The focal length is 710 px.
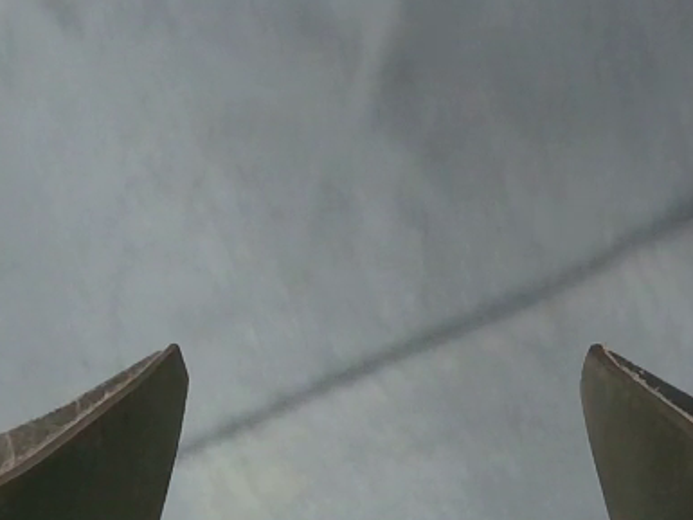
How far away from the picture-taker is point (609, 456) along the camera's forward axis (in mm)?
130

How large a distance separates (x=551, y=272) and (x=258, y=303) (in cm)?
10.6

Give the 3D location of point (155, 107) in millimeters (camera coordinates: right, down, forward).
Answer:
(-67, -54, 252)

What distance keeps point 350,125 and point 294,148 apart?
22mm

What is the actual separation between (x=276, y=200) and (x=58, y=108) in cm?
10.0

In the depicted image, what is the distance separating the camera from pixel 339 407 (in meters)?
0.25

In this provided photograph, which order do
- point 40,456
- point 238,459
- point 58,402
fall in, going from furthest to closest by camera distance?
point 58,402 → point 238,459 → point 40,456

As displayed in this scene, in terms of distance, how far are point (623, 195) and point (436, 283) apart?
6.3 cm

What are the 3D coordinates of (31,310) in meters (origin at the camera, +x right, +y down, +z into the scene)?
(-0.136, 0.022, 0.312)

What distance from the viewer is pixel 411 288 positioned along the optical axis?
0.23 m

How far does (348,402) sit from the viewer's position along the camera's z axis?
248mm

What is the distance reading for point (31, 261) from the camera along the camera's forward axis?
304 mm

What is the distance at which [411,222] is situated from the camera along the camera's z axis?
8.60 inches

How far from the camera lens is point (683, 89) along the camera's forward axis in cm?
17.3

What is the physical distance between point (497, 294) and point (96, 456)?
13.5cm

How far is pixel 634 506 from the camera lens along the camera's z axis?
0.379 ft

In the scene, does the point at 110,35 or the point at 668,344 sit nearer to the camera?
the point at 668,344

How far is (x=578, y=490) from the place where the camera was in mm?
217

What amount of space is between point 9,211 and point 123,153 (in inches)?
2.82

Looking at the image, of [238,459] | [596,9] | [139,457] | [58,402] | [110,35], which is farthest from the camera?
[58,402]

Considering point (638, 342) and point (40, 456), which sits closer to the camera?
point (40, 456)

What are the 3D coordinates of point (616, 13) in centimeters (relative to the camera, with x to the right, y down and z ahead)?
(6.9, -6.3, 17.5)

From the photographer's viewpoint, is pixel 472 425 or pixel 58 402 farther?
pixel 58 402
